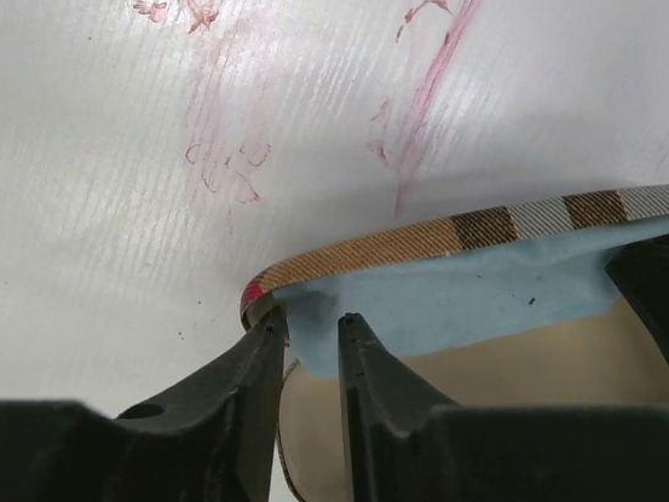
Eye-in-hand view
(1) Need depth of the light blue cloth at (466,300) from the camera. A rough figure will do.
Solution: 18 centimetres.
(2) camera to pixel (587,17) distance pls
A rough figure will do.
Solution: 16 centimetres.
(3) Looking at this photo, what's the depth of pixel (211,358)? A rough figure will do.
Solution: 19 centimetres.
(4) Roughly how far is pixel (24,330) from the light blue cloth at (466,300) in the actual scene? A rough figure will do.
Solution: 17 centimetres.
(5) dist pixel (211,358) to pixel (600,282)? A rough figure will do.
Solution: 15 centimetres.
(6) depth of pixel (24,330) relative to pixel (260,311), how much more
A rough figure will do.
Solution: 3 centimetres.
